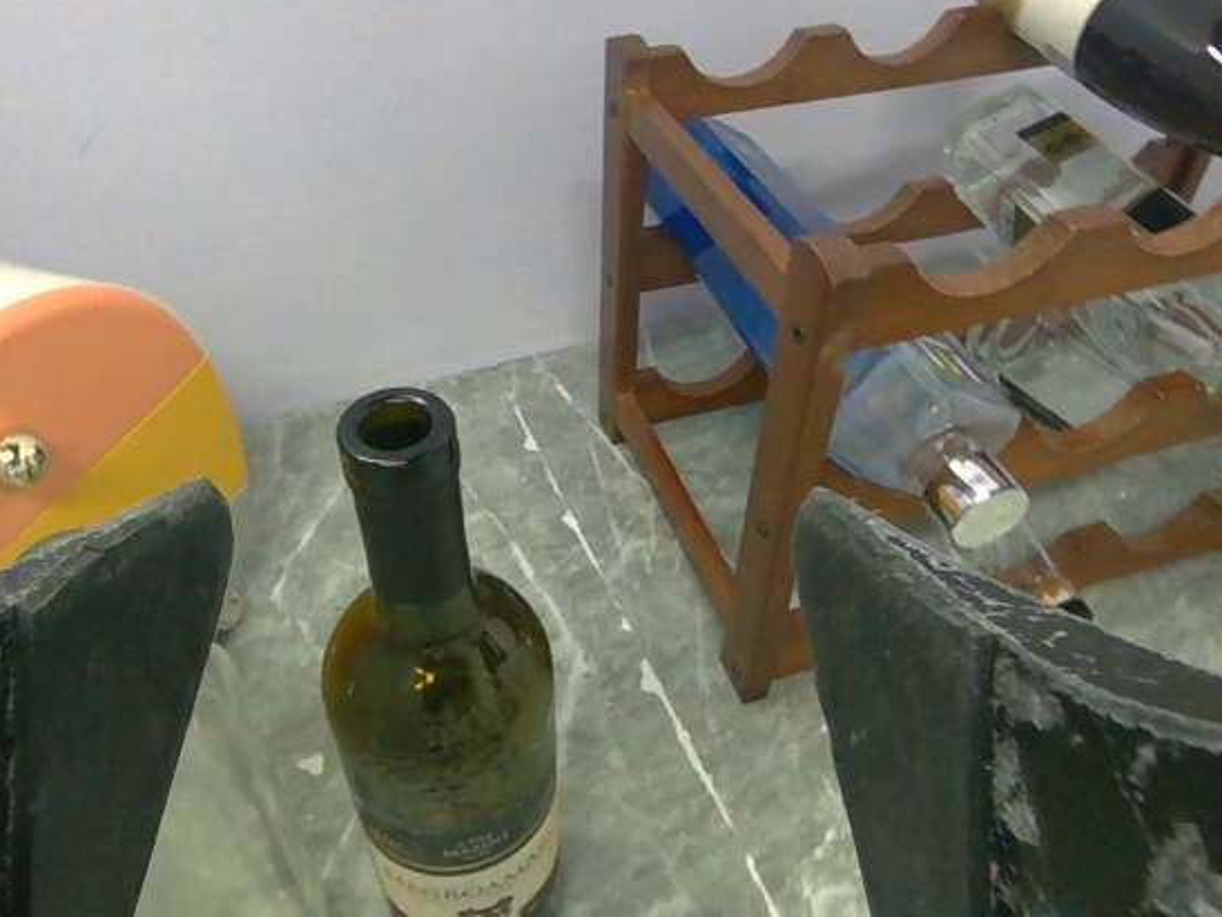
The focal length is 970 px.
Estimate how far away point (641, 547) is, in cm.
58.2
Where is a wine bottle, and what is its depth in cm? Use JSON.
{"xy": [435, 665], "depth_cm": 27.6}
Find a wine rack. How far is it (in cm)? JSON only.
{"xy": [855, 297], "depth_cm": 33.7}
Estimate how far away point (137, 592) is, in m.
0.115
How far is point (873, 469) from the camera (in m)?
0.400
